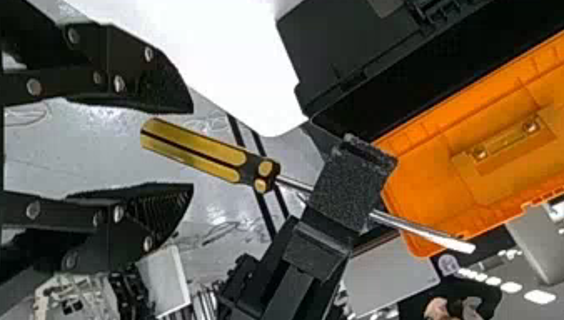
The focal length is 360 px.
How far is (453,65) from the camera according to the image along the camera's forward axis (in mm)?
466

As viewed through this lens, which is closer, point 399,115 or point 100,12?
point 100,12

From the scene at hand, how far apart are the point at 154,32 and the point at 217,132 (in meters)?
1.74

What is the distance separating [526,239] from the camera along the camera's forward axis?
24.800 ft

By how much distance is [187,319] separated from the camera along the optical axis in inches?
176.91

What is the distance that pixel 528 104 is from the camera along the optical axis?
1.496 ft

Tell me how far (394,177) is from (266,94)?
24.1cm

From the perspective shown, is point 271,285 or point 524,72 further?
point 524,72

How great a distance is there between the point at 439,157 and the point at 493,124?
0.08m

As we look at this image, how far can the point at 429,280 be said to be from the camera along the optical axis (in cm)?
142.9

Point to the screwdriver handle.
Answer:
(196, 152)

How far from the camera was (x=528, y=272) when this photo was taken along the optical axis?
7434 millimetres

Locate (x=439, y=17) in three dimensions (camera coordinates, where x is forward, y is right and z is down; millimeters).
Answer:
(332, 151, -137)

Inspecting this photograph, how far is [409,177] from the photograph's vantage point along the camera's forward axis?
0.52 meters

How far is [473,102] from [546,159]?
119 mm

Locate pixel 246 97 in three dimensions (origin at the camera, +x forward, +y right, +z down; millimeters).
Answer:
(574, -55, -99)

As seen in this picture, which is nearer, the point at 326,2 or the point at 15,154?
the point at 326,2

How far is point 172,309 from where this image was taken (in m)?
3.74
